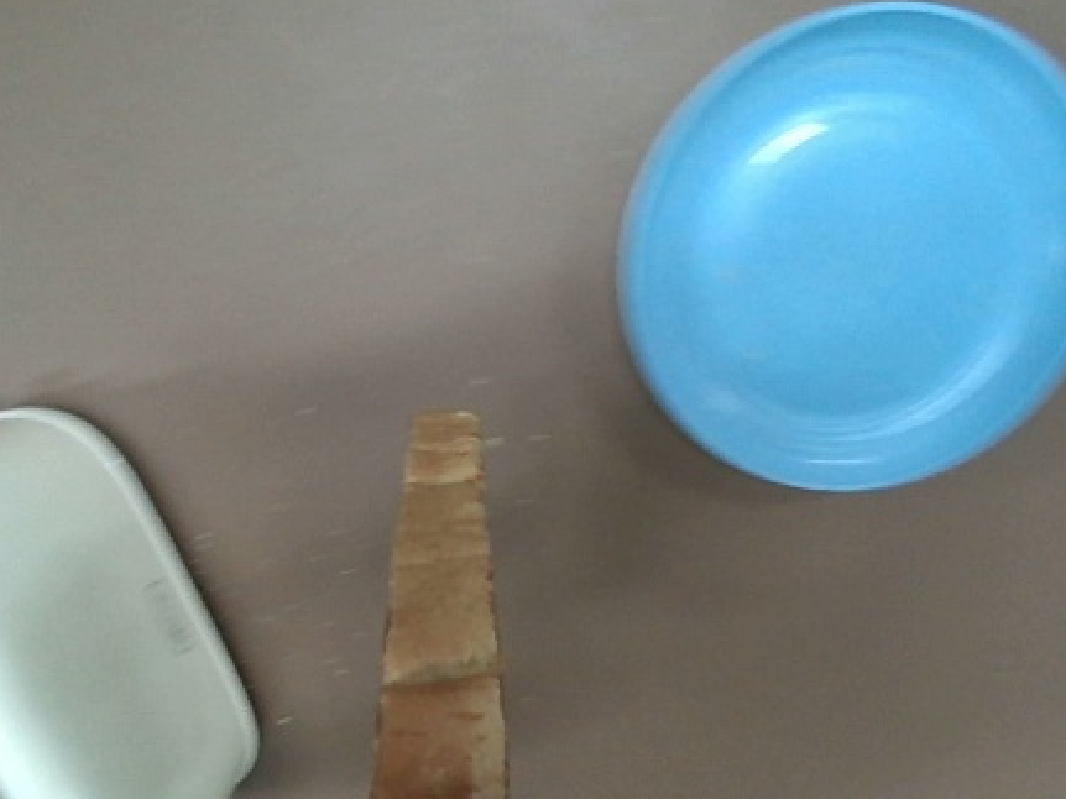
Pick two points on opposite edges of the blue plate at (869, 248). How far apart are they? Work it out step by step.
True size ≈ 20.0 cm
Edge pixels: (868, 6), (868, 488)
Size in pixels = 488 - 6 = 482 px
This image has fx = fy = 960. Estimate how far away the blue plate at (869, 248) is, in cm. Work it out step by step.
Distance = focal length × true size / size in pixels = 960 × 20.0 / 482 = 39.8 cm
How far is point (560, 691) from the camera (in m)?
0.512
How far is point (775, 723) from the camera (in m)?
0.510
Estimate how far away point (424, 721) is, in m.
0.127
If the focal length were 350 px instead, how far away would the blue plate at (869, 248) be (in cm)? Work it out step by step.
Distance = focal length × true size / size in pixels = 350 × 20.0 / 482 = 14.5 cm
